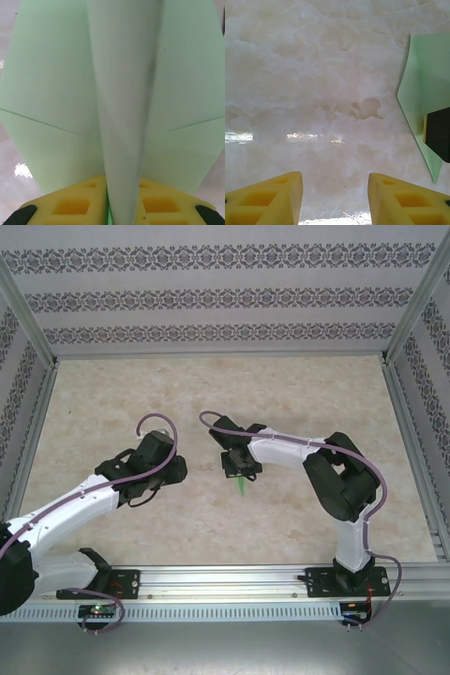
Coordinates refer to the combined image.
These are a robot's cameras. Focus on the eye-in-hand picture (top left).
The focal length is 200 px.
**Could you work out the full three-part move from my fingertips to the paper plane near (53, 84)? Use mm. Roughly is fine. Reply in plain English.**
Estimate: 26 millimetres to the left, 44 millimetres up and 11 millimetres forward.

